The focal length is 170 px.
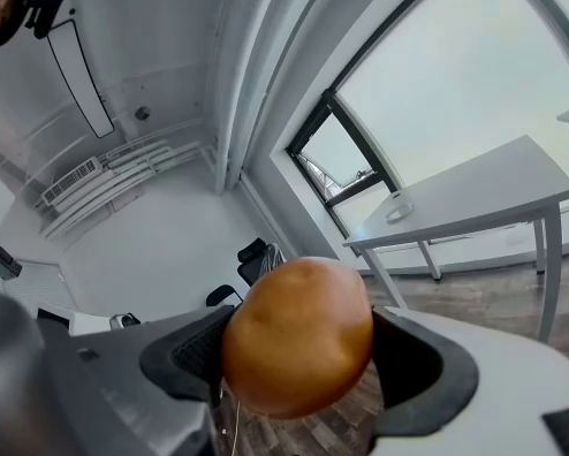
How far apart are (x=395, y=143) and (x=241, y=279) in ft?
8.515

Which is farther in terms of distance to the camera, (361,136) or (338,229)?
(338,229)

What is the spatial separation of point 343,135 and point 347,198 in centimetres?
67.7

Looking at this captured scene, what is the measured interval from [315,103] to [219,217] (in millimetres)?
2088

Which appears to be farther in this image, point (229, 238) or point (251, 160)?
point (229, 238)

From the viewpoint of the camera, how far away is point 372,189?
155.2 centimetres

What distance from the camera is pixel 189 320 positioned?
0.076 m

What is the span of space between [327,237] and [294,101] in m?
1.489

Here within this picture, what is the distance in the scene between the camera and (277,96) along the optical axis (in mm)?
1355

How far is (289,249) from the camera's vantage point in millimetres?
2519

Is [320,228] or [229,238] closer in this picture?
[320,228]

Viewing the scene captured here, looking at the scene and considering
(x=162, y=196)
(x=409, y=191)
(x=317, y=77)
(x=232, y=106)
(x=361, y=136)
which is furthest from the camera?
(x=162, y=196)

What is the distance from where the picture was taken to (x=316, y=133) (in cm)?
172.2

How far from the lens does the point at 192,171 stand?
2647 mm

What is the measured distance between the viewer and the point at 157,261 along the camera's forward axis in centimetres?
225.9

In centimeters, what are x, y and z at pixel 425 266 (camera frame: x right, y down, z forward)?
(115.3, 33.2, 116.3)

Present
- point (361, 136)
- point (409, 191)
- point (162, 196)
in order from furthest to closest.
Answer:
point (162, 196), point (361, 136), point (409, 191)

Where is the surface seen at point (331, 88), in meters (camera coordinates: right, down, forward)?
(0.386, -1.215, 1.218)

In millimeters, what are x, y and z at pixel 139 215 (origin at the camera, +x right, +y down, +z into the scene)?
(-2209, -164, 2265)

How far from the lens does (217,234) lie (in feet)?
8.598

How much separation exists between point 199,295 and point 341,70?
10.184ft

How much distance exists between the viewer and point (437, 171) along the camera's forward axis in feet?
3.270

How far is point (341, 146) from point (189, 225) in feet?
7.734
